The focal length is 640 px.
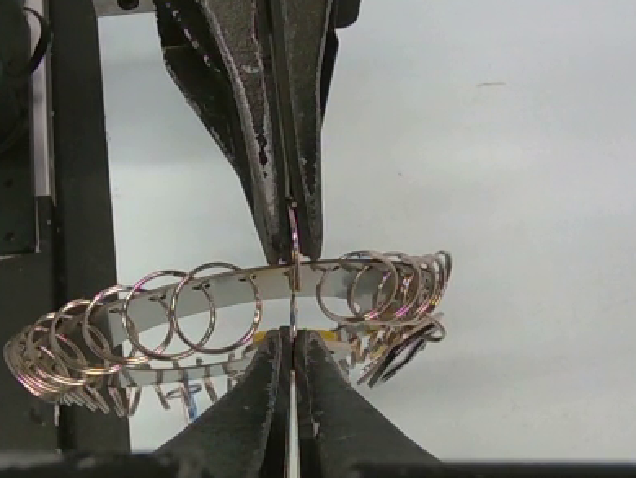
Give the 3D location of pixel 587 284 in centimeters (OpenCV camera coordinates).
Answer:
(20.3, 3.5, 48.4)

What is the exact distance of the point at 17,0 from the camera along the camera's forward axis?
1.221 ft

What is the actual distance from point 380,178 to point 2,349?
11.44 inches

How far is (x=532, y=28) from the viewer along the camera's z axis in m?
0.578

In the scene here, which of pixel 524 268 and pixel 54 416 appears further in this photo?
pixel 524 268

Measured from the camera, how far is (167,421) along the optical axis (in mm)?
397

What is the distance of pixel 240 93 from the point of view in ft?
0.481

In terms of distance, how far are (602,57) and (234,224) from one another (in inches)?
14.44

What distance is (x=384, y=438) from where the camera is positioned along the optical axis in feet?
0.274

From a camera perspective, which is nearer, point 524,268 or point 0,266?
point 0,266

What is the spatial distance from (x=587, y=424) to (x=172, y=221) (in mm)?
323

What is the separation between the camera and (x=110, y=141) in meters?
0.469

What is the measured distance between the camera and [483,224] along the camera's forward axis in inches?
19.33

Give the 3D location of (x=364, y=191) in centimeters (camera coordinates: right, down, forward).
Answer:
(3.5, -3.5, 48.5)

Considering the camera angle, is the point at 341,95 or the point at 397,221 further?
the point at 341,95

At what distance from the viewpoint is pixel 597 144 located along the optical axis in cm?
53.9

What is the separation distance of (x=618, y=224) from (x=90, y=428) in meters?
0.420

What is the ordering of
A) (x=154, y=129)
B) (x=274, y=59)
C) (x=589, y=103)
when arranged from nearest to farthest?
1. (x=274, y=59)
2. (x=154, y=129)
3. (x=589, y=103)

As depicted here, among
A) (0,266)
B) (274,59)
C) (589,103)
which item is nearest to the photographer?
(274,59)

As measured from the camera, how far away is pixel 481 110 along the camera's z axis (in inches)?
21.02

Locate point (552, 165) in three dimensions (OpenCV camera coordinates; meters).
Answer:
(0.189, -0.059, 0.523)

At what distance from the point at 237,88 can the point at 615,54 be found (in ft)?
1.759

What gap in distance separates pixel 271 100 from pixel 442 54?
43.7cm
